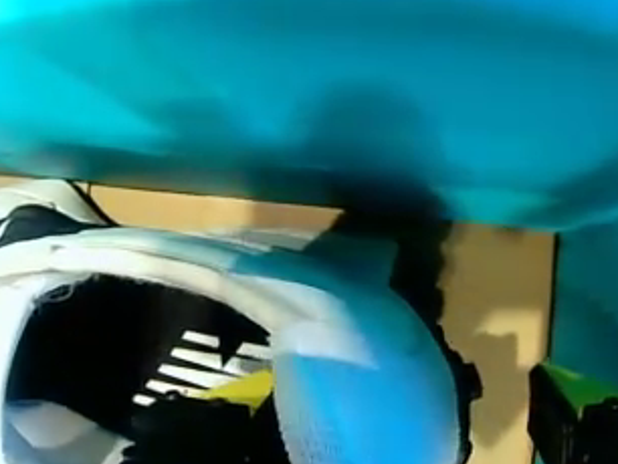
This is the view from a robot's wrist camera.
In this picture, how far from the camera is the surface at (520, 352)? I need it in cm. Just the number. 15.2
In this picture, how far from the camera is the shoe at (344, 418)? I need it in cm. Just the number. 5.1
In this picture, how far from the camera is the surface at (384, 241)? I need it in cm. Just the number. 16.0
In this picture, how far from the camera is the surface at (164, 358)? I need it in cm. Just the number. 13.2
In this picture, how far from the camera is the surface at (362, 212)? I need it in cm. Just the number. 16.5
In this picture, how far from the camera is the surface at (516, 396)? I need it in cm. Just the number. 15.1
